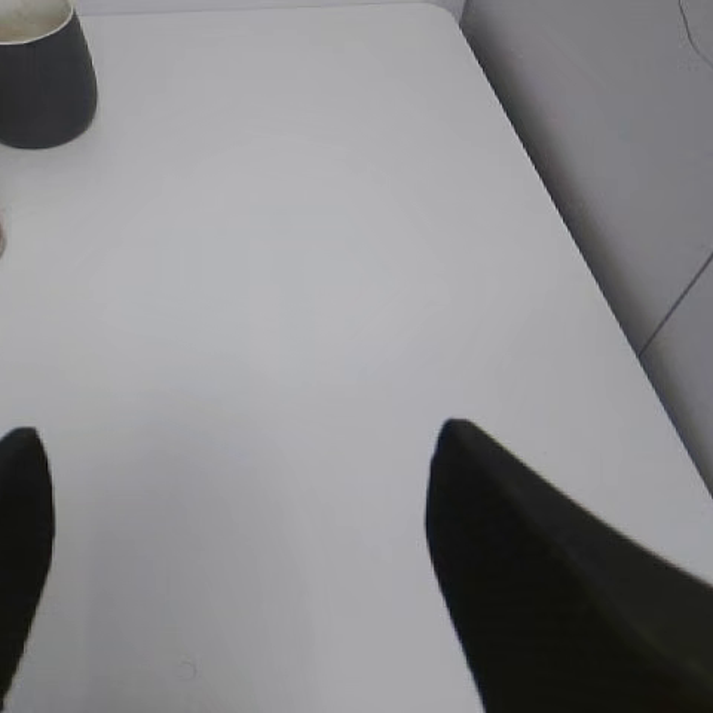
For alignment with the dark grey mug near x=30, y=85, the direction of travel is left.
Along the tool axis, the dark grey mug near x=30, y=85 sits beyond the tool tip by 40 cm.
